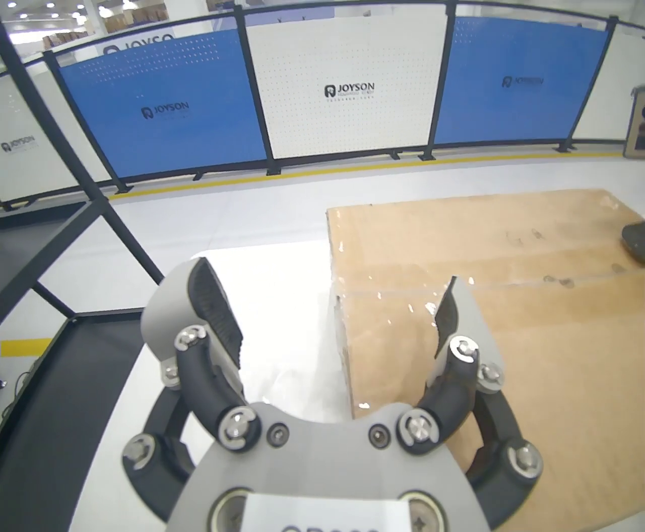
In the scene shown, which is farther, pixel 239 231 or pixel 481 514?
pixel 239 231

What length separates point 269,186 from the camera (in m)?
2.268

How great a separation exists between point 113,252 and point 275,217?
3.831ft

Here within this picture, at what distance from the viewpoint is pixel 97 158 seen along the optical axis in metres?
2.171

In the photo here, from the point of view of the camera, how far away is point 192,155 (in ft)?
7.480

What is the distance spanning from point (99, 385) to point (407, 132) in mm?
2705

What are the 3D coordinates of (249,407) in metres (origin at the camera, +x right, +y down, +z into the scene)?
(-0.021, 0.037, 0.062)

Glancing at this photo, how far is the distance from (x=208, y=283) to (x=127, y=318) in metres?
0.802

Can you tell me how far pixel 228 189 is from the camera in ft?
7.442

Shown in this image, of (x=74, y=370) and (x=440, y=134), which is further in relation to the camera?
(x=440, y=134)

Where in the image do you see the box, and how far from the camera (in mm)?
[504, 303], 145 mm

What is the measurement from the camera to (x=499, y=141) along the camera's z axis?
7.739ft

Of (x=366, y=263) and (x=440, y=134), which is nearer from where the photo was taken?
(x=366, y=263)

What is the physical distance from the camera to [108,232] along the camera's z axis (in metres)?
1.821

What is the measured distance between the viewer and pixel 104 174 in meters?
2.277

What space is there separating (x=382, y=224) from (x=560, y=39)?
313.9cm

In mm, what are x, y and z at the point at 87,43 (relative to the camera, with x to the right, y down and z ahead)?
(-1872, -1739, 1616)

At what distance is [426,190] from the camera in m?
2.012
